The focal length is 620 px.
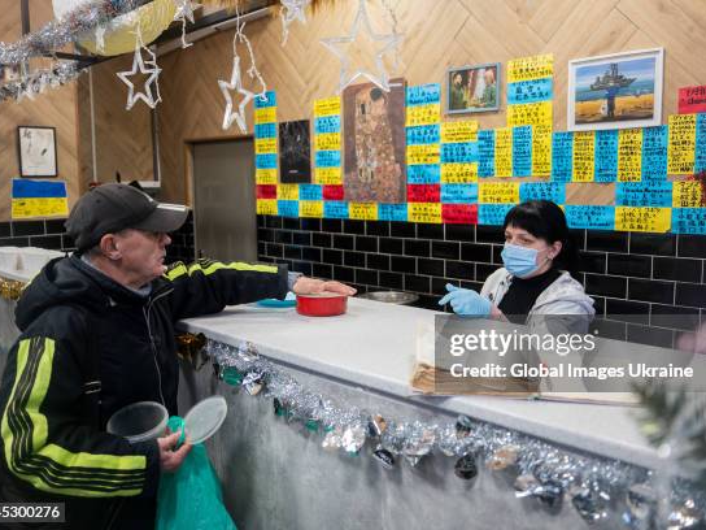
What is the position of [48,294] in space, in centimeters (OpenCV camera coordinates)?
(-79, 8, 162)

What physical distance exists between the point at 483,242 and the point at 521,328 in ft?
7.62

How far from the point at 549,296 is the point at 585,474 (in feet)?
3.85

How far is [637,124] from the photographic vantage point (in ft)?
9.58

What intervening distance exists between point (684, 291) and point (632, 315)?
278mm

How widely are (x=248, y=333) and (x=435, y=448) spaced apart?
2.70 ft

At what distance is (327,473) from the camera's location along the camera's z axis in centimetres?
170

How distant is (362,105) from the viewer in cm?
420

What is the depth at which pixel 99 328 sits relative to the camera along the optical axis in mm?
1683

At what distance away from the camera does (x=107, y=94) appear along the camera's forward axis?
587 centimetres

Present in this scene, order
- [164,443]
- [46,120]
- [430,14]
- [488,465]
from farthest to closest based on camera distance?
[46,120] > [430,14] > [164,443] > [488,465]

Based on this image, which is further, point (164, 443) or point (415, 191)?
point (415, 191)

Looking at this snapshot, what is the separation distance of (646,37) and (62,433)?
2.87m

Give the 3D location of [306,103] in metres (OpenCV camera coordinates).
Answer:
(-0.34, -1.19, 4.61)

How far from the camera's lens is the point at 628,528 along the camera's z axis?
41.9 inches

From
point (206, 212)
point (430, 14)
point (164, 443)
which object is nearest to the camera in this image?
point (164, 443)

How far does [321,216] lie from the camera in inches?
182

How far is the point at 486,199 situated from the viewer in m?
3.58

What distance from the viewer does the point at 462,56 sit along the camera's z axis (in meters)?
3.61

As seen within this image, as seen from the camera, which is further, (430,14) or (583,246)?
(430,14)

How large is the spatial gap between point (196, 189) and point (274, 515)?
171 inches

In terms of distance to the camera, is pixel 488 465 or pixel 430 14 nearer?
pixel 488 465

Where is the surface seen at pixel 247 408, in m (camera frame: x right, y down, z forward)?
(-0.33, 0.45, 1.97)
